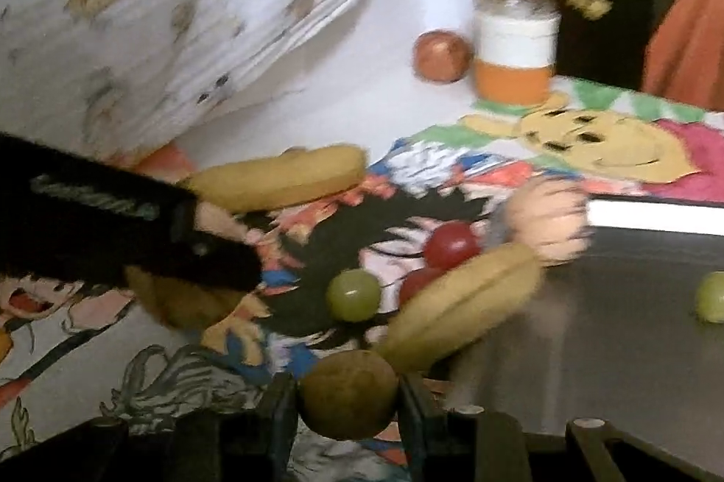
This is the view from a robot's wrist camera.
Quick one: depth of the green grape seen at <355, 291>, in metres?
0.263 metres
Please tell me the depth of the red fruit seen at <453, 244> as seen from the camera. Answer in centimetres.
28.2 centimetres
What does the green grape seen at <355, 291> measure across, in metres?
0.026 metres
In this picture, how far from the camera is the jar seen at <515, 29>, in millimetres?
475 millimetres
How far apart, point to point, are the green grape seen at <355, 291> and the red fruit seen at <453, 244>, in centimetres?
6.0 centimetres
